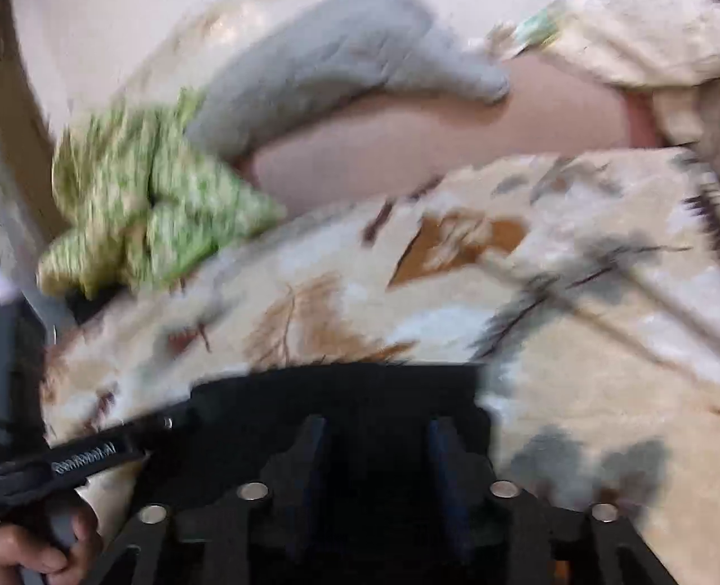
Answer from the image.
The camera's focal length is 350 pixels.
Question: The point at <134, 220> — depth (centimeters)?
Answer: approximately 51.7 cm

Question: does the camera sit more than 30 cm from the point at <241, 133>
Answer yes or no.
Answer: yes

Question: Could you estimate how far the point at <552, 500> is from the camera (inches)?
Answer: approximately 4.5 in

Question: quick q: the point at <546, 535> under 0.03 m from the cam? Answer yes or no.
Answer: no

